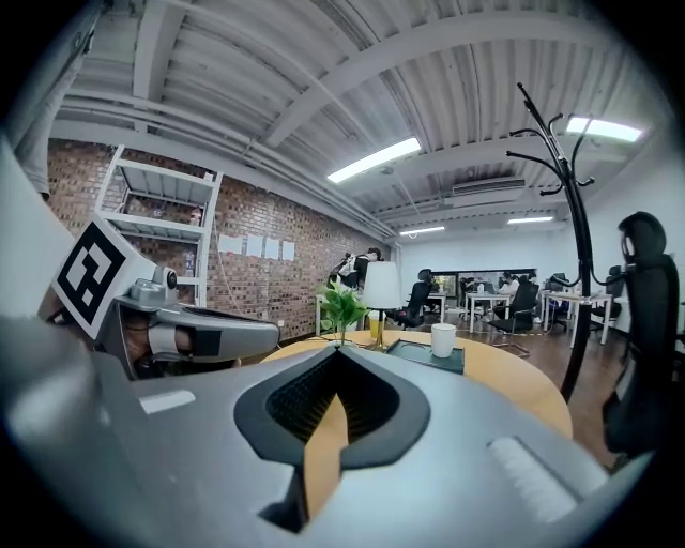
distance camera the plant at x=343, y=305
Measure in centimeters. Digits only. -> 45.3
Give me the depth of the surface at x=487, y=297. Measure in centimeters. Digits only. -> 244.3
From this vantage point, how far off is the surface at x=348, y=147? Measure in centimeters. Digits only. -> 204.3
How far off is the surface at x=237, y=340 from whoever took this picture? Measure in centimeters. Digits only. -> 11.0
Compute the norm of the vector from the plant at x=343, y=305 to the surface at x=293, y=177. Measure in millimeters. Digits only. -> 2271
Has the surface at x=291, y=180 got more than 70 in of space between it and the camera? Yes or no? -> Yes.
